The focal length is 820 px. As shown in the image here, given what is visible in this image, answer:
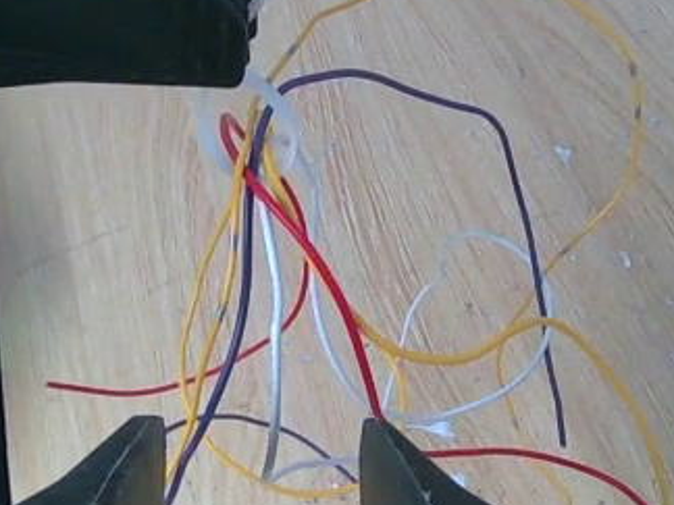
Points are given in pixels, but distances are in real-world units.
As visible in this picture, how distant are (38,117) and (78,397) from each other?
0.713 feet

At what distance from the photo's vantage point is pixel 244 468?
35.9 cm

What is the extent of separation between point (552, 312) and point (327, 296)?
10.5cm

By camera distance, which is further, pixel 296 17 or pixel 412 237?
pixel 296 17

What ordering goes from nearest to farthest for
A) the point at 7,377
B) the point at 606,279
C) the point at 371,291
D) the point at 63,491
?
the point at 63,491
the point at 606,279
the point at 371,291
the point at 7,377

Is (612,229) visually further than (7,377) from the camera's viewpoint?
No

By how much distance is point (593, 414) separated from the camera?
1.099 ft

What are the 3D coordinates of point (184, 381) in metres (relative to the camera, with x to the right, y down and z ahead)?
(-0.075, 0.063, 0.392)

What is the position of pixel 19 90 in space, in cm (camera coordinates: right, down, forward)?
(-21.6, -11.0, 55.5)

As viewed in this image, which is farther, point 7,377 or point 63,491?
point 7,377

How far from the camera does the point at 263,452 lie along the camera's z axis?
0.362 meters

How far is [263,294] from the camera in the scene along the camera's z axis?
16.10 inches

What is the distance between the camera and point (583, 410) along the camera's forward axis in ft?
1.105

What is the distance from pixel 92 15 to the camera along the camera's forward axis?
0.124 metres

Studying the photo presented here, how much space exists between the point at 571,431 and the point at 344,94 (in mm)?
230

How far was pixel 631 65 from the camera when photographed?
42.9 centimetres

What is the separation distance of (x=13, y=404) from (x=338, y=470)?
0.183 metres

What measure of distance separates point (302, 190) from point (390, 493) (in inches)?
13.12

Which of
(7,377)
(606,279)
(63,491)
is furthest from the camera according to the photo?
(7,377)

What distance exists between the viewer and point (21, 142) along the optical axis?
525mm

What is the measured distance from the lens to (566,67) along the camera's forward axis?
0.438 metres

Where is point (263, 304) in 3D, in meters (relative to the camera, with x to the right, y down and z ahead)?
(-0.037, 0.026, 0.406)

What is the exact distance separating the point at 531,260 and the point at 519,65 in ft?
0.398
